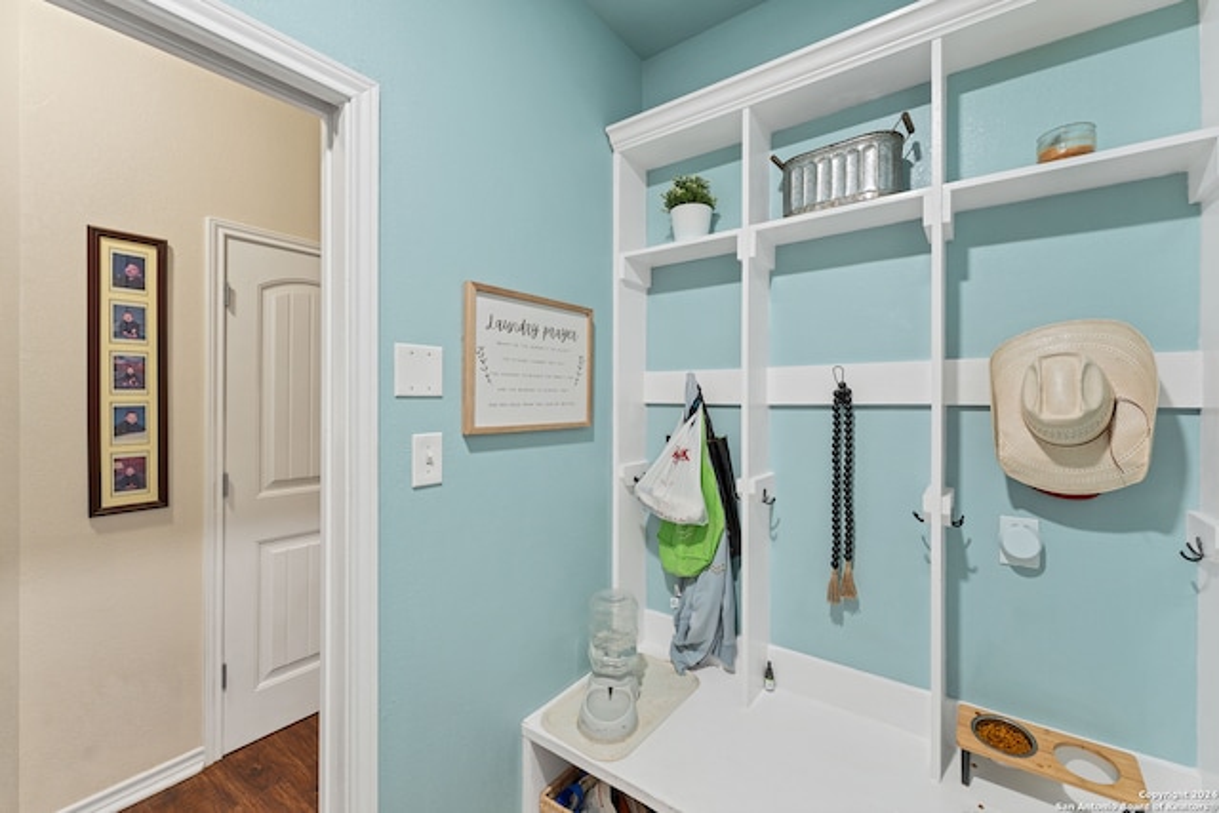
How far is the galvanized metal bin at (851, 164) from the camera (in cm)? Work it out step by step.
Edges: (772, 163), (915, 127)
True size: about 40.3 cm
Size in the image = sqrt((915 - 772)^2 + (163 - 127)^2) = 147 px
Focal length: about 510 px
Depth = focal length * true size / size in the image = 510 * 40.3 / 147 = 139.8 cm
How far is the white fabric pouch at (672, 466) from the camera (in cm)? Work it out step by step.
Edges: (698, 409), (700, 525)
True size: about 38.0 cm
Size in the image = sqrt((700 - 698)^2 + (525 - 409)^2) = 116 px
Depth = focal length * true size / size in the image = 510 * 38.0 / 116 = 167.1 cm
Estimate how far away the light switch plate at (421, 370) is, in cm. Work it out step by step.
Edges: (418, 344), (418, 398)
True size: about 12.7 cm
Size in the image = 398 - 344 = 54 px
Depth = focal length * true size / size in the image = 510 * 12.7 / 54 = 119.9 cm
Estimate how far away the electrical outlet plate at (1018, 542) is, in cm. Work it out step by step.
Edges: (1020, 517), (1020, 567)
True size: about 12.6 cm
Size in the image = 567 - 517 = 50 px
Depth = focal length * true size / size in the image = 510 * 12.6 / 50 = 128.5 cm
